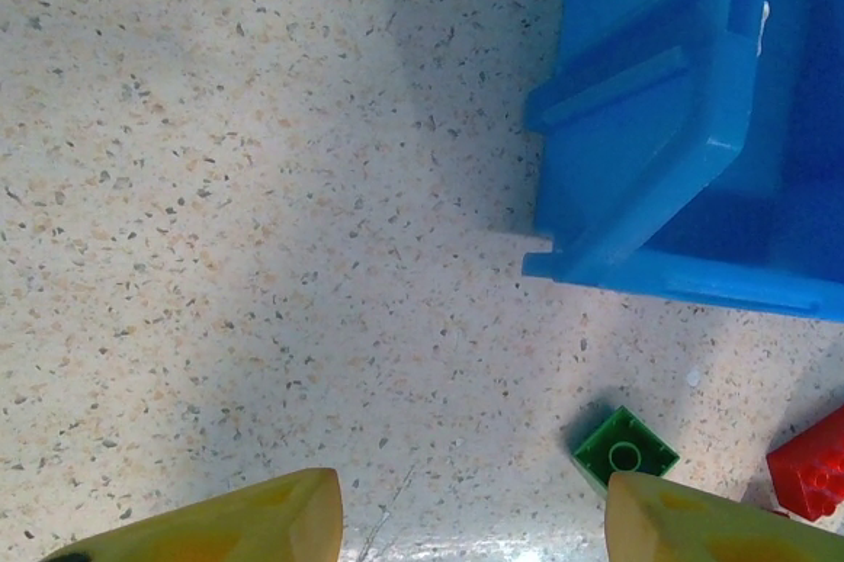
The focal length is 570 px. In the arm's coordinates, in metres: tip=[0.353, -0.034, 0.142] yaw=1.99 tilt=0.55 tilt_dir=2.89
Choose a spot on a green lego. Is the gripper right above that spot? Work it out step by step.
Green lego: at (625, 446)
Where the gripper would land: (352, 367)
Offset right in the image ≈ 0.114 m
Offset up in the image ≈ -0.037 m
Image right, in the arm's axes = (cos(yaw), sin(yaw)) = (cos(1.99), sin(1.99)) = (-0.407, 0.913)
Image up, in the arm's axes = (-sin(yaw), cos(yaw)) = (-0.913, -0.407)
Move = offset right × image right + offset up × image up = 0.114 × (-0.407, 0.913) + (-0.037) × (-0.913, -0.407) = (-0.013, 0.119) m
New position = tip + move = (0.353, -0.034) + (-0.013, 0.119) = (0.340, 0.085) m
Length of the move = √((-0.013)² + 0.119²) = 0.120 m
Lined up (within 0.02 m)? 0.120 ≥ 0.02, so no
